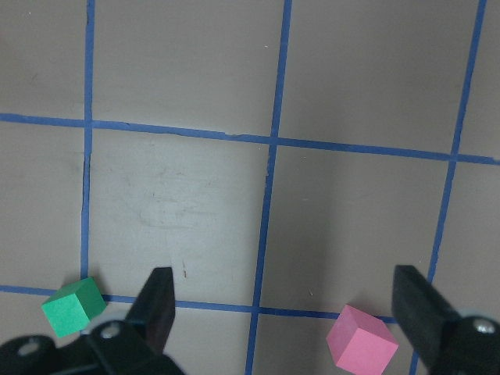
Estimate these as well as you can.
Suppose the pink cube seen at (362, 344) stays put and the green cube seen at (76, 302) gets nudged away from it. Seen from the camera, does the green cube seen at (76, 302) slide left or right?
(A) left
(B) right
A
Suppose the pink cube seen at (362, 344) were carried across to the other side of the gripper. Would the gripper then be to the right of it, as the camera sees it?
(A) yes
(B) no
A
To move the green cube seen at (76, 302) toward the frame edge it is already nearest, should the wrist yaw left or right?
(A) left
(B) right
B
